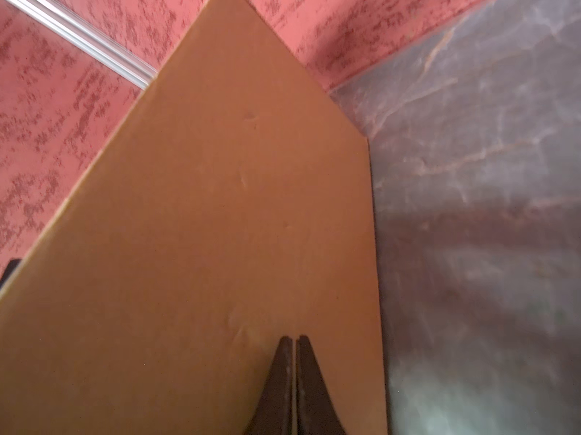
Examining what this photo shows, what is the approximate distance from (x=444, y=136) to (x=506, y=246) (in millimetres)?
82

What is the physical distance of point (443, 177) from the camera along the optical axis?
0.160 meters

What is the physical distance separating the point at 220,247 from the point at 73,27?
1.927 ft

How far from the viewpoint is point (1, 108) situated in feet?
1.296

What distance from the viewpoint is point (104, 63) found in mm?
472

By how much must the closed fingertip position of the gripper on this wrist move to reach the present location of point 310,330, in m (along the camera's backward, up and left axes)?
(-0.016, 0.000, -0.010)

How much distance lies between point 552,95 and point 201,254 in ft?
0.624

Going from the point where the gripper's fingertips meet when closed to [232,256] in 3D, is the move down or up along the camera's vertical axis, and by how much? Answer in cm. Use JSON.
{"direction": "up", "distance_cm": 3.4}

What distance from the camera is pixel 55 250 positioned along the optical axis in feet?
0.192

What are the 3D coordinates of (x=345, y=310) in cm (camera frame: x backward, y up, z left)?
(-13.6, -4.7, -3.0)

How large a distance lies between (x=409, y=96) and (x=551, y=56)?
0.087 meters

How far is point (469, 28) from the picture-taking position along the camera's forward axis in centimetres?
18.6

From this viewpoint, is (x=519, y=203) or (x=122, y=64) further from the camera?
(x=122, y=64)

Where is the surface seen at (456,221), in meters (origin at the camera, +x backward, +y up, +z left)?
(-0.144, -0.002, -0.098)

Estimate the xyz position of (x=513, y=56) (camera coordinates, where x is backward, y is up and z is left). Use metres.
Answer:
(-0.152, 0.095, -0.141)

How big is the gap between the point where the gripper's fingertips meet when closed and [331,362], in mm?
33

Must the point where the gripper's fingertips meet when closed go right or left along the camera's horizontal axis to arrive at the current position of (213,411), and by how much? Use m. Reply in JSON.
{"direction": "left", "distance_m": 0.022}

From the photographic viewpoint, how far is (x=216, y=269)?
8.7 centimetres

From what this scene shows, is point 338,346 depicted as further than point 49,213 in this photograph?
No

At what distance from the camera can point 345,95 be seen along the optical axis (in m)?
0.291

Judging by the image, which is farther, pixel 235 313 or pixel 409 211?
pixel 409 211

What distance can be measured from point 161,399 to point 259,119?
0.108 m

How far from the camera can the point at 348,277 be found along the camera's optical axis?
0.146 m

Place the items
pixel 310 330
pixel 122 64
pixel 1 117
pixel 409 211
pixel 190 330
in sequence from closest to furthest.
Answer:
pixel 190 330 < pixel 310 330 < pixel 409 211 < pixel 1 117 < pixel 122 64

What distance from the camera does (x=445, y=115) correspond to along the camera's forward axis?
6.90 inches

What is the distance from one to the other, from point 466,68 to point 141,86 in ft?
1.880

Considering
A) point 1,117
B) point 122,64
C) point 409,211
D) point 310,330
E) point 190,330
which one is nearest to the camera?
point 190,330
